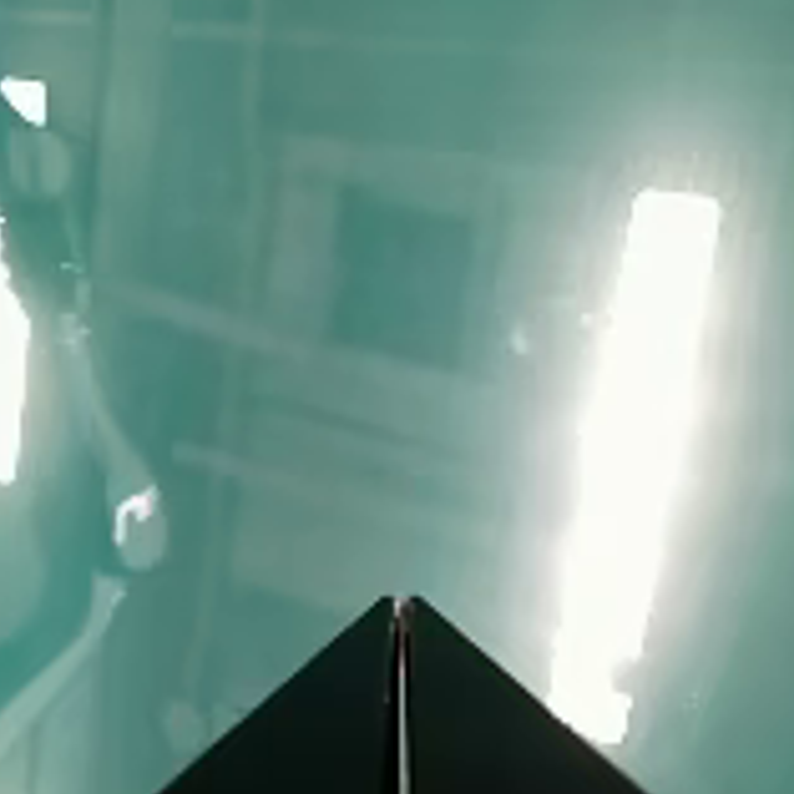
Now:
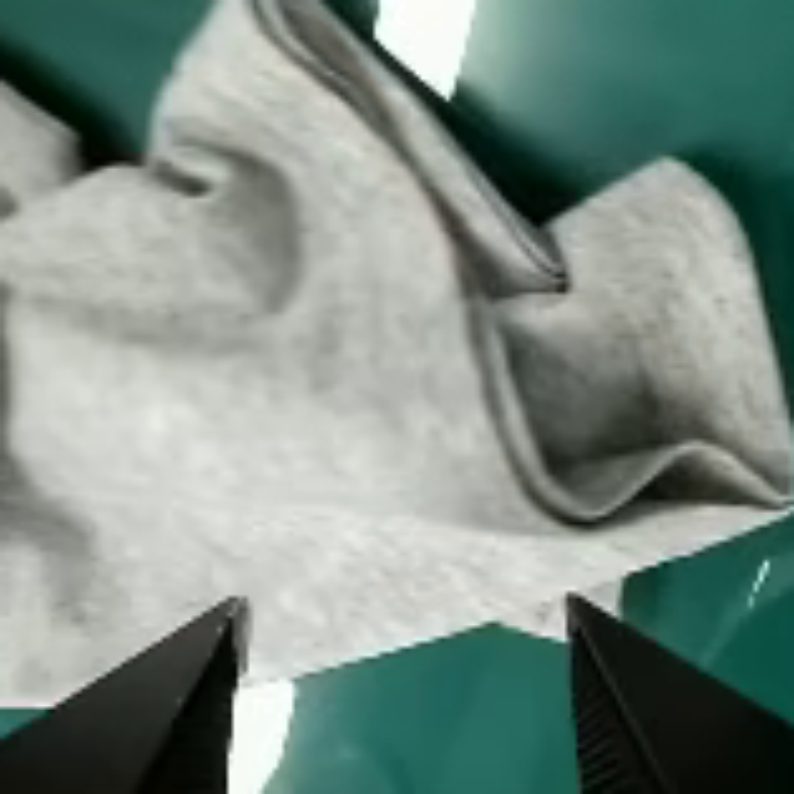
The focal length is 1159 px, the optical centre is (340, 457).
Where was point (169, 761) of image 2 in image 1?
on the gripper
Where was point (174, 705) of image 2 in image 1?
on the gripper
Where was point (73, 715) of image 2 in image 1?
on the gripper
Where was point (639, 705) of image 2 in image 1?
on the gripper
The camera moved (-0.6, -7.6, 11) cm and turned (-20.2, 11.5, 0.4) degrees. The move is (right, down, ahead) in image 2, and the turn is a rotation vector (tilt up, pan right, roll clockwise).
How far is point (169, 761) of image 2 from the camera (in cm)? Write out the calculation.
Same point in image 1: it moves with the camera, so can't triangulate
Estimated depth: about 13.1 cm
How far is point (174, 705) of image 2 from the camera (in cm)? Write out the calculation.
Same point in image 1: it moves with the camera, so can't triangulate
Estimated depth: about 13.3 cm
